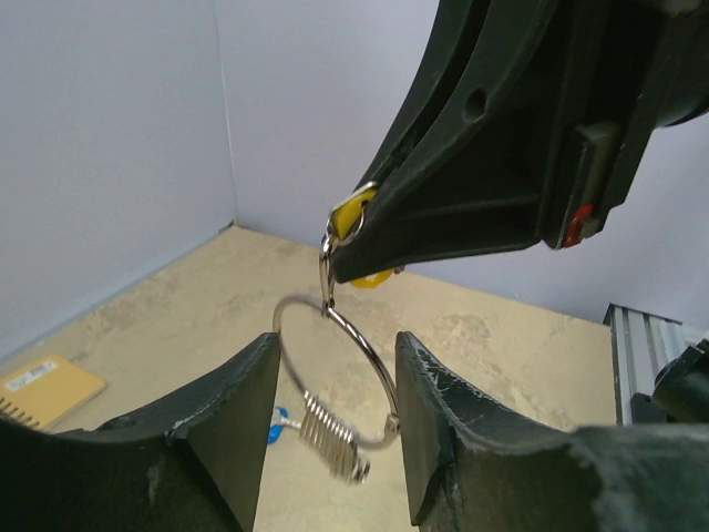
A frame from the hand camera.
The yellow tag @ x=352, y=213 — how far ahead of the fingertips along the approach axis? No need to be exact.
4 centimeters along the approach axis.
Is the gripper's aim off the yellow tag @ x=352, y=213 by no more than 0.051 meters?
Yes.
